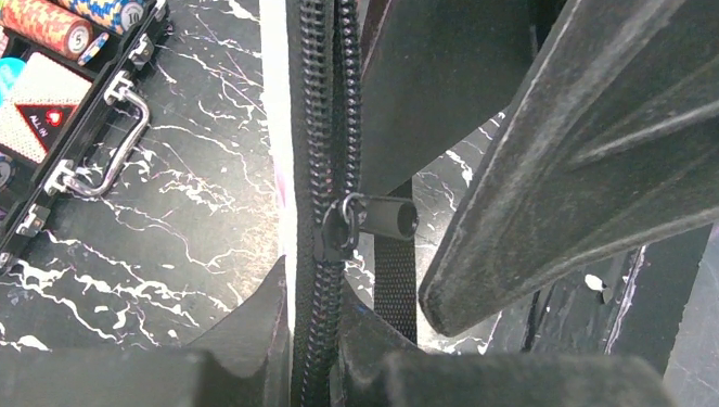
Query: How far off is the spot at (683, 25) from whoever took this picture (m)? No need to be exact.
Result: 0.08 m
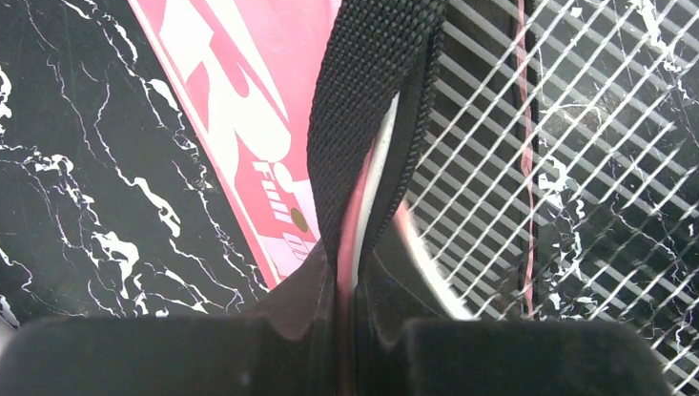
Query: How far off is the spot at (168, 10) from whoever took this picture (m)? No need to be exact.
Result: 0.27 m
